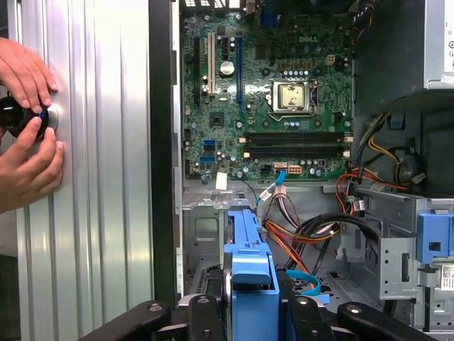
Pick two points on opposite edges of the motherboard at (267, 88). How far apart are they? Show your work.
Physical span ≈ 22.1 cm
Endpoints: (267, 26), (267, 178)
Apparent span = 178 − 26 = 152 px
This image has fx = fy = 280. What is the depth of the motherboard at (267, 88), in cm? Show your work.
Distance from the camera = focal length × physical span / apparent span = 280 × 22.1 / 152 = 40.7 cm
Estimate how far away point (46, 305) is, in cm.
44.1
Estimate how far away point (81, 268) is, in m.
0.440
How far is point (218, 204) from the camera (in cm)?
27.3
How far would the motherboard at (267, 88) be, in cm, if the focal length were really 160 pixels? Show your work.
Distance from the camera = focal length × physical span / apparent span = 160 × 22.1 / 152 = 23.3 cm
